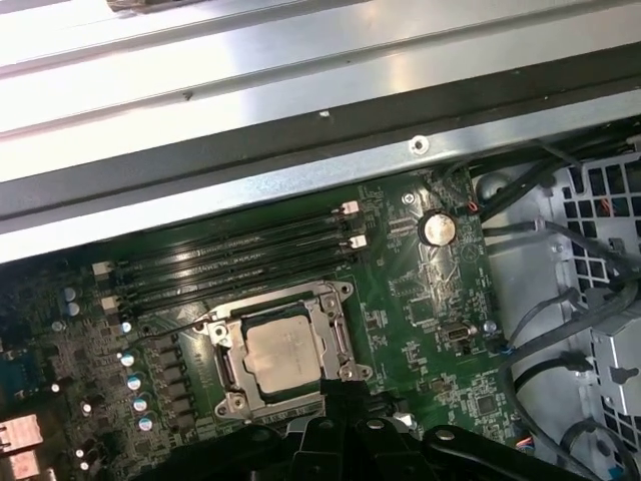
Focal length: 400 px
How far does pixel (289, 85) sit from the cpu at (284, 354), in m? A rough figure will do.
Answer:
It's about 0.18 m.
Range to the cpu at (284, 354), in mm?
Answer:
About 247 mm.
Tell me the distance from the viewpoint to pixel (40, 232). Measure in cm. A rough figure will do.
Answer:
Around 10 cm.
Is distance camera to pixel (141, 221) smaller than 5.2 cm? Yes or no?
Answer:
no
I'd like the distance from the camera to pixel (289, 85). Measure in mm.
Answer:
I'd estimate 271 mm.
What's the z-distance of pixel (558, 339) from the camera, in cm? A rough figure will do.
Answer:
Estimated at 21 cm.
